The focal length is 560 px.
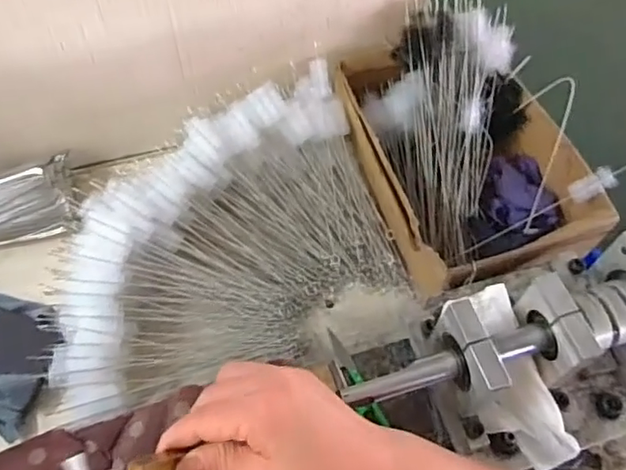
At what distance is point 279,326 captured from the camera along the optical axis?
55.7 centimetres

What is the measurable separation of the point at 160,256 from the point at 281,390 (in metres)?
0.264

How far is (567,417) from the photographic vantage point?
1.511 ft

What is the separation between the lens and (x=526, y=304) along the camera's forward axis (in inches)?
16.75

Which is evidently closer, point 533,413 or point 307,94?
point 533,413

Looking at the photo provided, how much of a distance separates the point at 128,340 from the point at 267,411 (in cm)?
25.3

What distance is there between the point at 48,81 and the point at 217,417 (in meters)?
0.415

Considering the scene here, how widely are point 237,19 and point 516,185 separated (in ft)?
1.115

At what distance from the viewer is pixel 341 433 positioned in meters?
0.334

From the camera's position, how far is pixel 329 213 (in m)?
0.594

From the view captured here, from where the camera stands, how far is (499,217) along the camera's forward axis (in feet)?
1.953

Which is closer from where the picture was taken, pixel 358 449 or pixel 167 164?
pixel 358 449

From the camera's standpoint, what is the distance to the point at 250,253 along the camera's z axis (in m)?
0.567

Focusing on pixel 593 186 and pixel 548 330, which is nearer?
pixel 548 330

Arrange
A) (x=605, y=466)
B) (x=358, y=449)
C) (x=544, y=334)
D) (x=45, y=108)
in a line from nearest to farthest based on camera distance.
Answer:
1. (x=358, y=449)
2. (x=544, y=334)
3. (x=605, y=466)
4. (x=45, y=108)

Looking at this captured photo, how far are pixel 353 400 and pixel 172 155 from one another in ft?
1.047

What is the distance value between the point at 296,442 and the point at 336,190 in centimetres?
32.3

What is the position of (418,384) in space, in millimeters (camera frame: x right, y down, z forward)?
(71, 101, 396)

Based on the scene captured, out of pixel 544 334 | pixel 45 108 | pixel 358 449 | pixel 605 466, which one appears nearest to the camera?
pixel 358 449

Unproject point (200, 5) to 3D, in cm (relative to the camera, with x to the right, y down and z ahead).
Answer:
(-11.0, -22.5, 52.3)

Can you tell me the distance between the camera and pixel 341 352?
512mm

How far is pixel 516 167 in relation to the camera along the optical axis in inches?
24.42

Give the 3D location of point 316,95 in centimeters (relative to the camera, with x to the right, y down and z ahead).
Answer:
(0.3, -15.5, 60.4)
